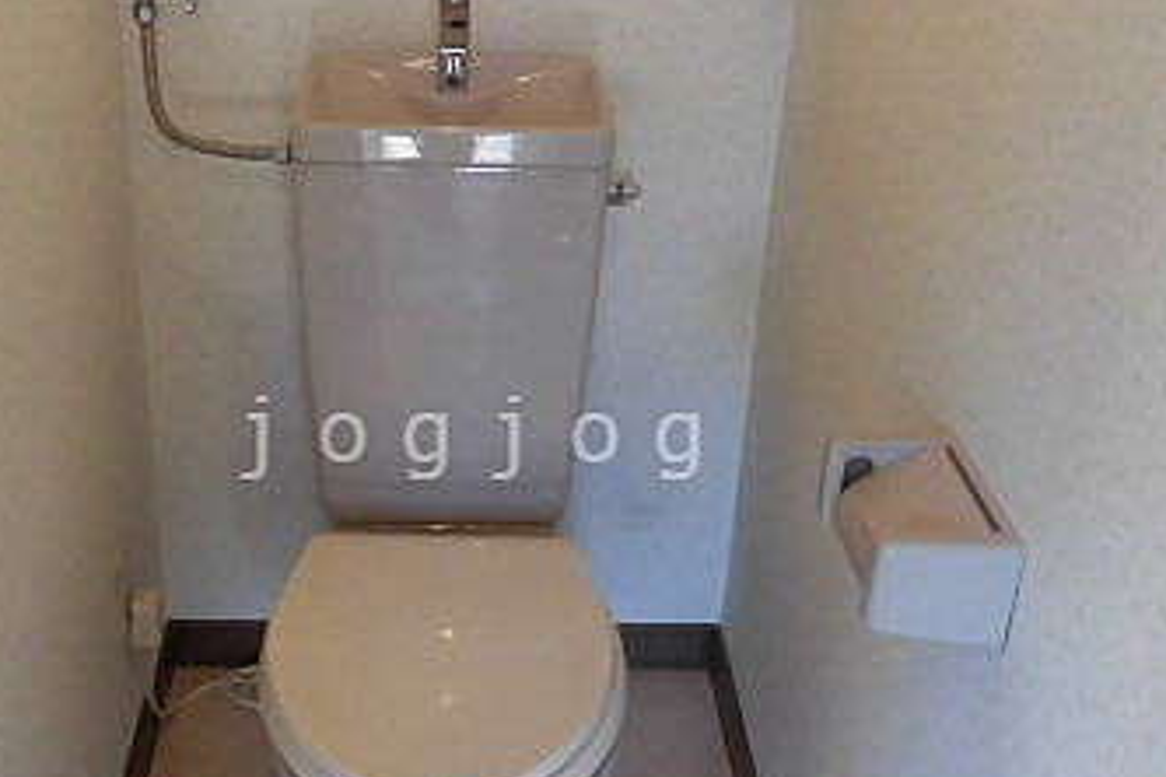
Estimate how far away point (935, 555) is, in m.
1.109
